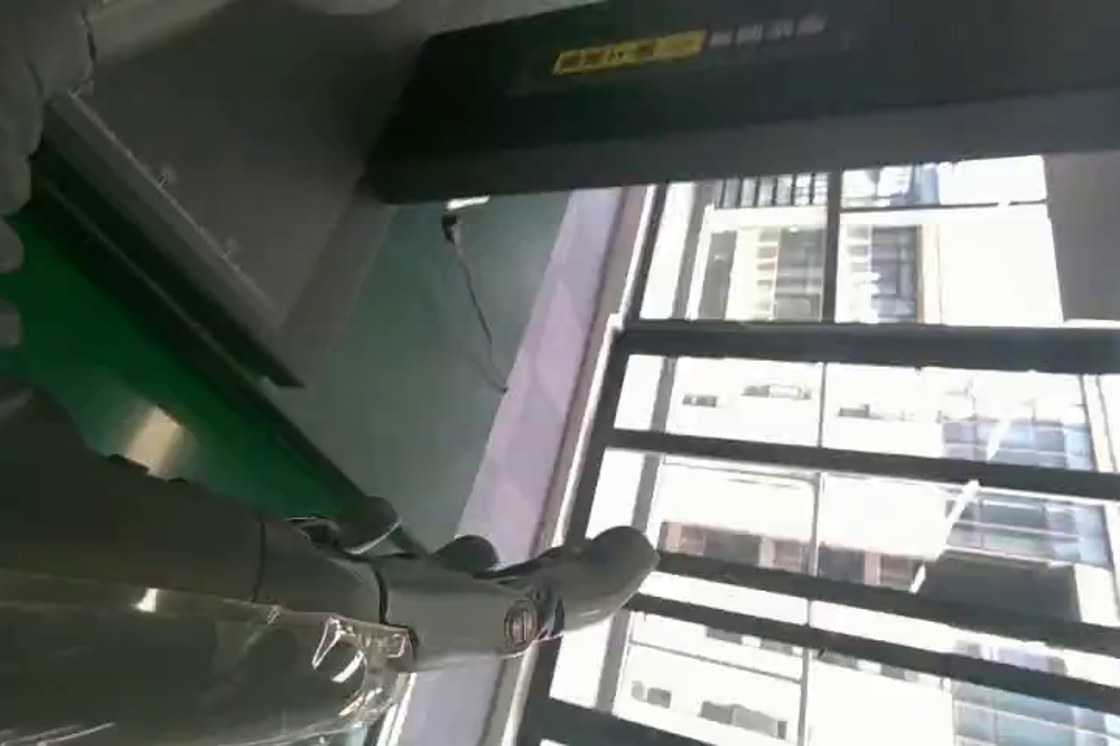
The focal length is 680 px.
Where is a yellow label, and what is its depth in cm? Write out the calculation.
Pixel: (637, 53)
Edge pixels: (555, 66), (704, 42)
Span in the image = √((704 - 555)² + (66 - 42)²) = 151 px
Actual span ≈ 9.4 cm
Distance = focal length · actual span / span in the image = 680 · 9.4 / 151 = 42.3 cm
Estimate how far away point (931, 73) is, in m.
0.327
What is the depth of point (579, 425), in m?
2.916
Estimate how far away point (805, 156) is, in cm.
36.1
